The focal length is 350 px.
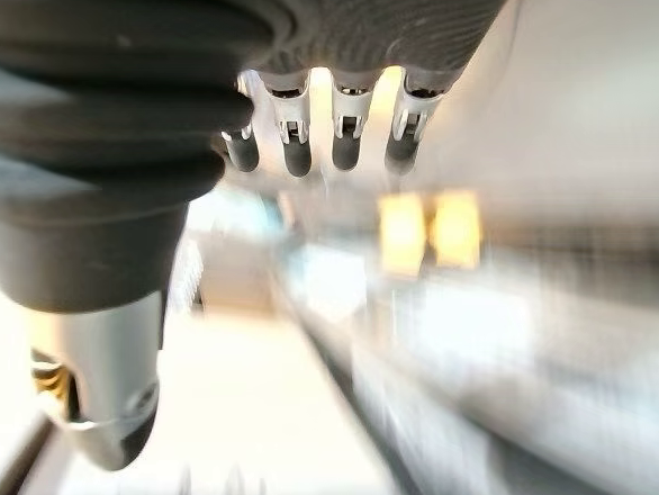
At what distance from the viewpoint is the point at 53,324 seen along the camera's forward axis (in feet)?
0.22

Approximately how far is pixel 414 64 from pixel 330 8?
0.03 meters

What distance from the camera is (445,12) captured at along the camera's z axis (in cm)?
7.1

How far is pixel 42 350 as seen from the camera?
2.82 inches

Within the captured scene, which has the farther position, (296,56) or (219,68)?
(296,56)

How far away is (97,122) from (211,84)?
0.066 feet

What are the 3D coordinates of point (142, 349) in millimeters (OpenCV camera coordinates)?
(-44, 24, 80)

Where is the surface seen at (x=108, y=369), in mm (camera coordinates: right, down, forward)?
(-50, 28, 77)

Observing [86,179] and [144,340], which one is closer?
[86,179]

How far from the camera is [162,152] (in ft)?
0.19

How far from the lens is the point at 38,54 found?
4.2cm

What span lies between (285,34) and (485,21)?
0.04m

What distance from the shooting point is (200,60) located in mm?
54

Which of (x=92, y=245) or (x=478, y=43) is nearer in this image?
(x=92, y=245)

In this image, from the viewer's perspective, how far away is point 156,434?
0.48 meters

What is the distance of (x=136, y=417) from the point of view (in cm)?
8.9

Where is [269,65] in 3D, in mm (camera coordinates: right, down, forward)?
(-14, -43, 86)

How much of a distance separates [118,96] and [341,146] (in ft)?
0.40

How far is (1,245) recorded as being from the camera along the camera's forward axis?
56 millimetres

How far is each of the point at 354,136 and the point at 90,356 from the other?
0.12m
